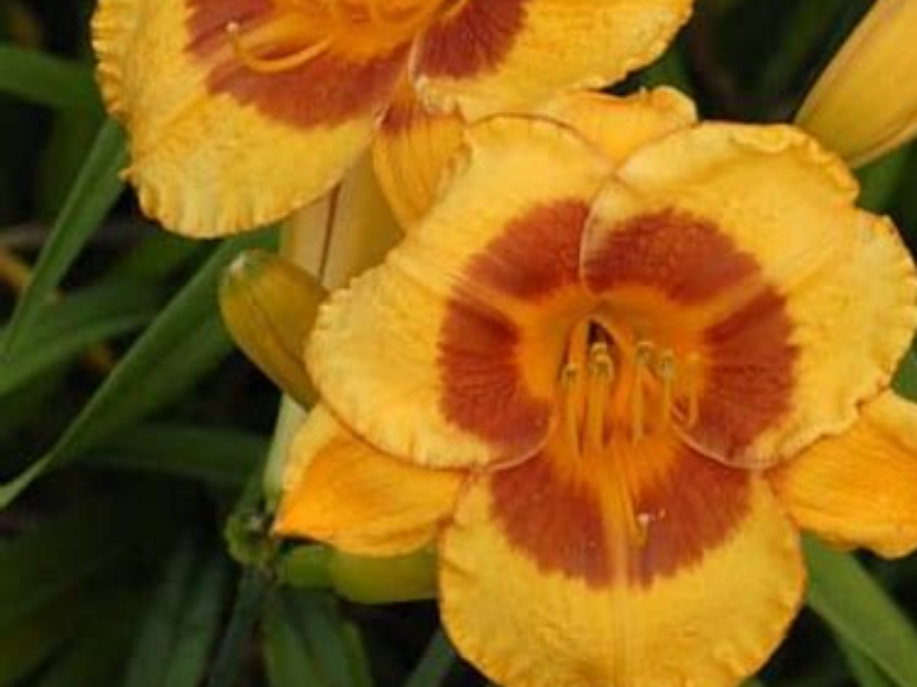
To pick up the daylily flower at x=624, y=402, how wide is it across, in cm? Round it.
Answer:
about 9 cm
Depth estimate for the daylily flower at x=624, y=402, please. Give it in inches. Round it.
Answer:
about 21 in
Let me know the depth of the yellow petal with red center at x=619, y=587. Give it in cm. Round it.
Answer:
about 53 cm
